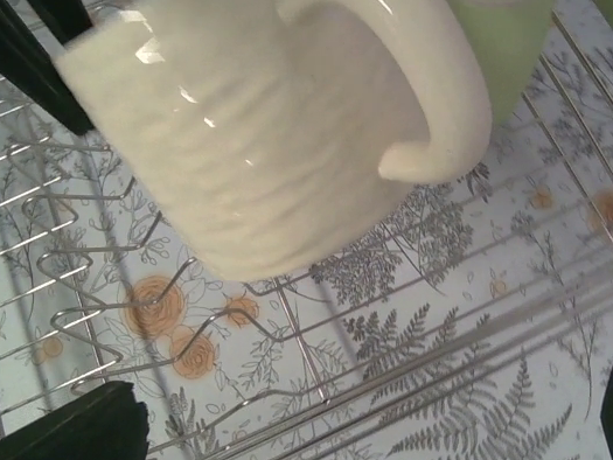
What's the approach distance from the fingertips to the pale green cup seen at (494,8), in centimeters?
17.4 cm from the fingertips.
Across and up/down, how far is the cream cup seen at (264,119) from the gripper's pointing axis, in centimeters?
To line the gripper up with the cream cup seen at (264,119) in its own frame, it should move 3.1 cm to the left and 4.2 cm up.
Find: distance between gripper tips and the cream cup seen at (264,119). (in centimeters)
The fingertips are 7.5 cm from the cream cup seen at (264,119).
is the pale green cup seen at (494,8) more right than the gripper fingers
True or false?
True.
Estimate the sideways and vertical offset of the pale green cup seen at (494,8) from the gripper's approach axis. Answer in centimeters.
The alignment correction needed for the pale green cup seen at (494,8) in the gripper's frame is 4.7 cm to the right and 6.5 cm up.
